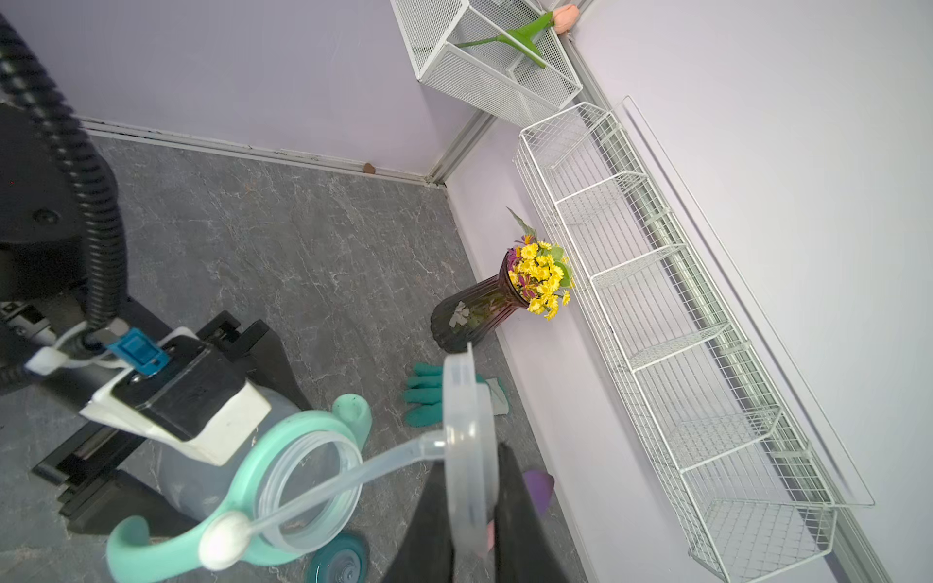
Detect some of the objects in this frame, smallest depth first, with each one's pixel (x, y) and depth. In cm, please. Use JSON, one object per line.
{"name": "white wire basket shelf", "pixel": [751, 499], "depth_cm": 44.3}
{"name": "yellow flower bouquet", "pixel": [539, 270], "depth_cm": 46.7}
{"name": "teal glove", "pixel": [425, 389], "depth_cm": 53.5}
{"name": "dark glass vase", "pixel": [465, 317], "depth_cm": 55.5}
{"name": "purple plastic object", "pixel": [540, 484], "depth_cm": 60.5}

